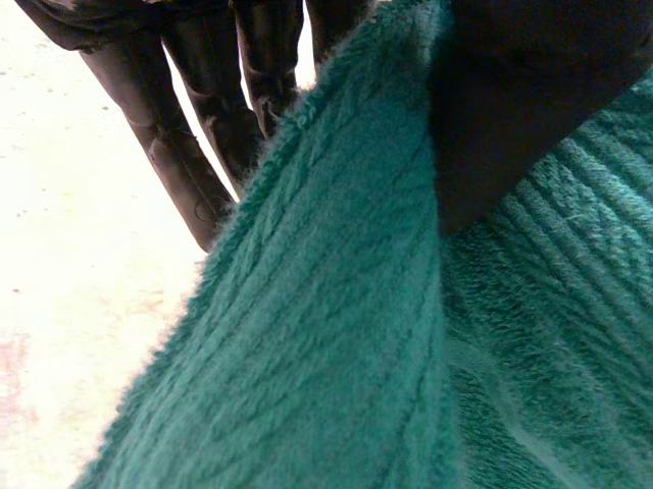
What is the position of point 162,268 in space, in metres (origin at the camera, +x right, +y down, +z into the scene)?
(-0.272, 0.034, 0.659)

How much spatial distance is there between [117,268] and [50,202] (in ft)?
0.484

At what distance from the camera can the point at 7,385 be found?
0.586m

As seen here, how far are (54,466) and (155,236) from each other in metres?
0.369

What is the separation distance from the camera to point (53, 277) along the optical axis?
619 millimetres

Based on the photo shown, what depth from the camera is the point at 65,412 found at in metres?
0.598

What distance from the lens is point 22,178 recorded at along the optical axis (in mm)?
626

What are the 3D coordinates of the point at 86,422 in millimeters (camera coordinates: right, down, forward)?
(-367, 266, 603)

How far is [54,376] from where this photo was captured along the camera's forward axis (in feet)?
1.973

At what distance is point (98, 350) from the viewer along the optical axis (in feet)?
2.035

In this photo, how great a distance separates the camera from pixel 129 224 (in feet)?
2.150

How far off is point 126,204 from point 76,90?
209mm

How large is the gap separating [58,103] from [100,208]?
187 mm

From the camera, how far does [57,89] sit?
65.3cm
